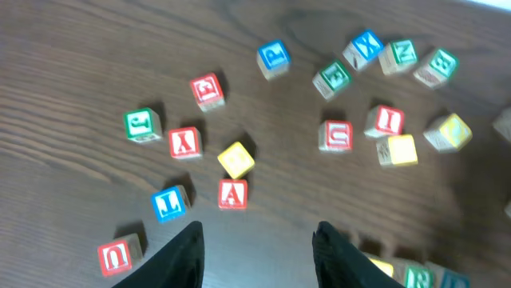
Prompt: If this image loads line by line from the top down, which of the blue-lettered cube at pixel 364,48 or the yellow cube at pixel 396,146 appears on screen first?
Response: The blue-lettered cube

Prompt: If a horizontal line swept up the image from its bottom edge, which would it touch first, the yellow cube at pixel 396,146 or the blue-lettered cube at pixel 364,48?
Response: The yellow cube

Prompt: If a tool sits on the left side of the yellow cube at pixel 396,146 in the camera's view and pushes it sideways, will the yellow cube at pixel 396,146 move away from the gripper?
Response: Yes

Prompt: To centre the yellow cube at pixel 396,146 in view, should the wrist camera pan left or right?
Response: Right

